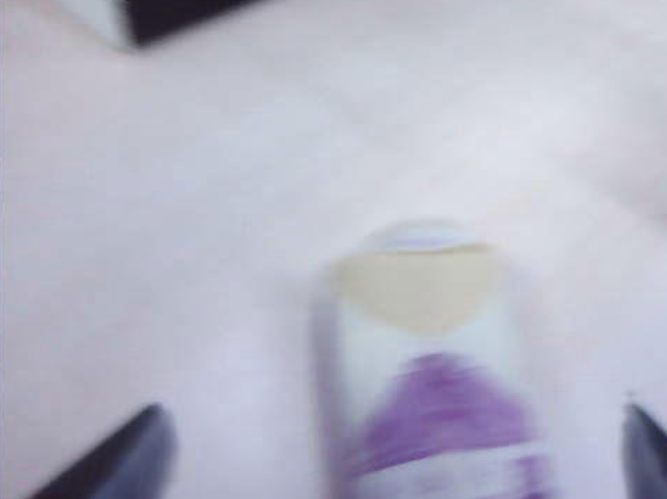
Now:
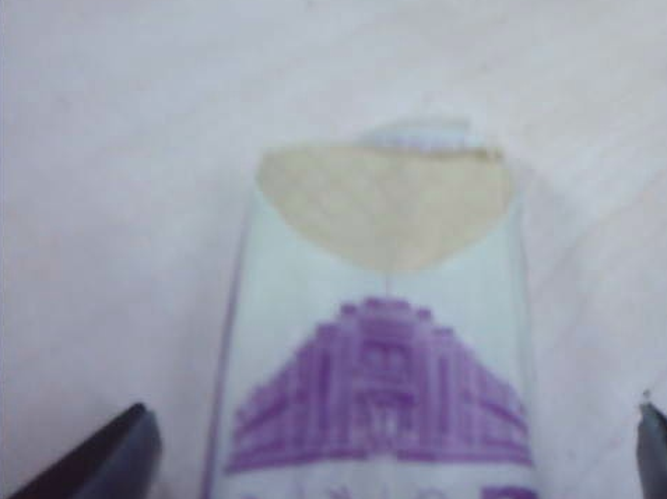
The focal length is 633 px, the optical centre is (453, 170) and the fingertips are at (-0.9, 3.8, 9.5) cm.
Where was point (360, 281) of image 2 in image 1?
[415, 341]
